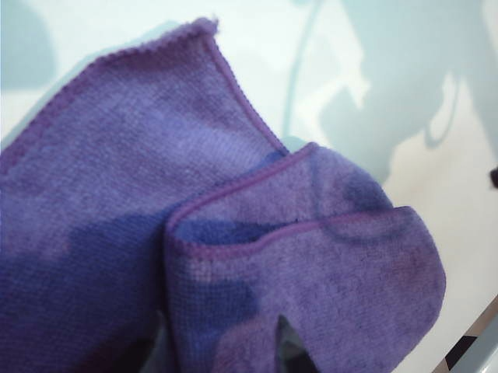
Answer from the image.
the cloth at 117,195 distance (gripper tips): 2 inches
